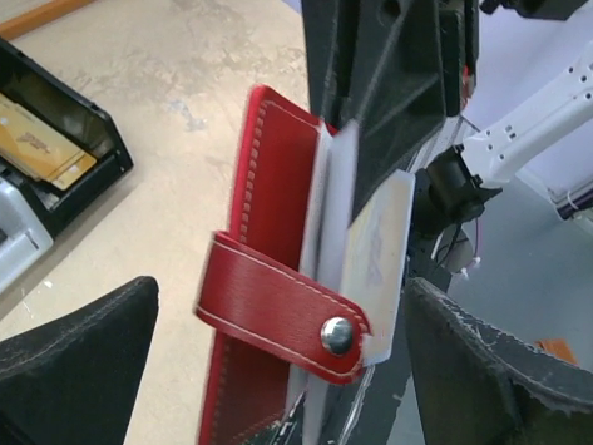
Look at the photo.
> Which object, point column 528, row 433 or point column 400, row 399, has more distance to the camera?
Point column 400, row 399.
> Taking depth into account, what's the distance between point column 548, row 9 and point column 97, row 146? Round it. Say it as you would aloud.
Forty-four centimetres.
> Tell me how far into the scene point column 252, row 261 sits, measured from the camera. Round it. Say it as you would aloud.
Thirteen centimetres.
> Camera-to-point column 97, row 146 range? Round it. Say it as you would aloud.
Fifty-three centimetres.
